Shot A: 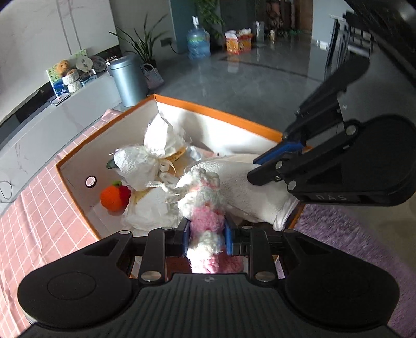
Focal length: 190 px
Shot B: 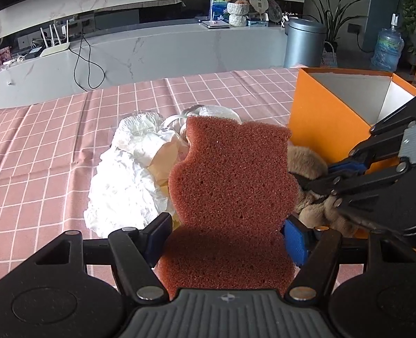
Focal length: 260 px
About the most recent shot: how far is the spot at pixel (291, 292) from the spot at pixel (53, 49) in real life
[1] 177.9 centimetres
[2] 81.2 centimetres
1
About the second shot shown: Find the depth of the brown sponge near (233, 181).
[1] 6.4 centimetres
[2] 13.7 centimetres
2
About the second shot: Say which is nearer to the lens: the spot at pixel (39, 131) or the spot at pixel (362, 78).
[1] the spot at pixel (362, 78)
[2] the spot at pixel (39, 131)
1
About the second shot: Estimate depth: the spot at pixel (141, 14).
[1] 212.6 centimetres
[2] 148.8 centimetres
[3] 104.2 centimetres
2
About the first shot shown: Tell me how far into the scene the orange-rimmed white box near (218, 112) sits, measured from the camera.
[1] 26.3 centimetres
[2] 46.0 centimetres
1
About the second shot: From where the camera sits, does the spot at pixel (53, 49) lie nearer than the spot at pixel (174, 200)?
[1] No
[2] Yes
1
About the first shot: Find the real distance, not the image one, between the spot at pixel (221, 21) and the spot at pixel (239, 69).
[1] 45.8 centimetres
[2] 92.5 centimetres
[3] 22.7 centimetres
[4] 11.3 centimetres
2
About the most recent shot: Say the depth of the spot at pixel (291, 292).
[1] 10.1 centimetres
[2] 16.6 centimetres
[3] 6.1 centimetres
3
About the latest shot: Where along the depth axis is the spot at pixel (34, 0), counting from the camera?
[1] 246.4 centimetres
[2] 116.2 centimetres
2
